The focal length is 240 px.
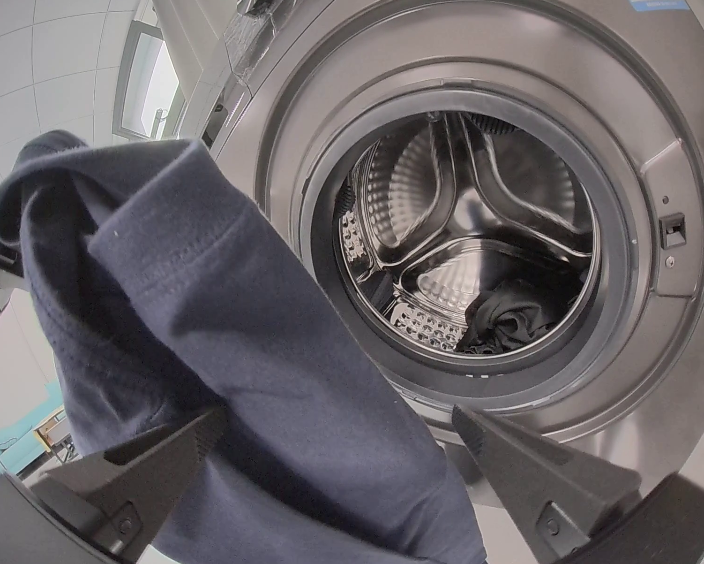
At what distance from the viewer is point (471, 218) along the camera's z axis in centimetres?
42.2

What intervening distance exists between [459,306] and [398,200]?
0.863 ft

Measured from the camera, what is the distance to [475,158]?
0.369 m

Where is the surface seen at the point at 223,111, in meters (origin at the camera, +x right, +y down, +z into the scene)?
(-0.151, -0.208, 0.233)

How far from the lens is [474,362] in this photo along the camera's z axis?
0.295m

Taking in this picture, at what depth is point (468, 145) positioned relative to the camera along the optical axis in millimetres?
367

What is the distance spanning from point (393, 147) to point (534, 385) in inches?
18.74

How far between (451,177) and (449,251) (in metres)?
0.148

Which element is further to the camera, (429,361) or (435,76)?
(429,361)

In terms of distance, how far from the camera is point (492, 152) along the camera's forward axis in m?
0.350

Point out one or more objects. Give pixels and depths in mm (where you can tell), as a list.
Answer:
- cloth (259, 346)
- drum (463, 234): 447 mm

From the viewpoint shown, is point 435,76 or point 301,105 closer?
point 435,76

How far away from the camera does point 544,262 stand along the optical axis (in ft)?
1.240

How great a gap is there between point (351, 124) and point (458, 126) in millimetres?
298

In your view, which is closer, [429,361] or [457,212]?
[429,361]

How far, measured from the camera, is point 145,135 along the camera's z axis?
6.087ft

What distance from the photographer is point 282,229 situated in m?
0.291

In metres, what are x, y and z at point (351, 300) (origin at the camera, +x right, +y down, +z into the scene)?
(0.000, 0.026, 0.350)
